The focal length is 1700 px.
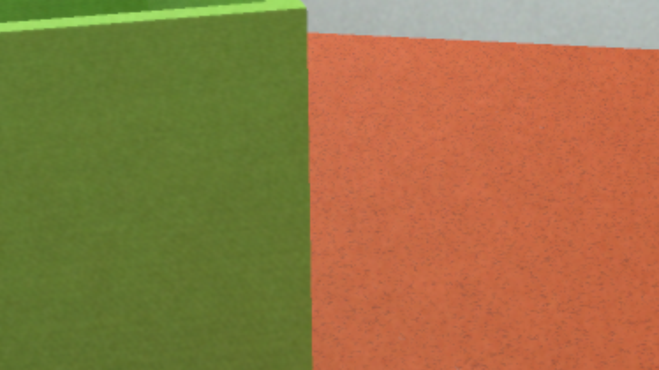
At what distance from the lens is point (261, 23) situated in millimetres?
342

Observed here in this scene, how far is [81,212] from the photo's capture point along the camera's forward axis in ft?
1.14

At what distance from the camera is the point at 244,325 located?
36.5cm

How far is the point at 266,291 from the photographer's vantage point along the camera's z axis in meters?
0.36
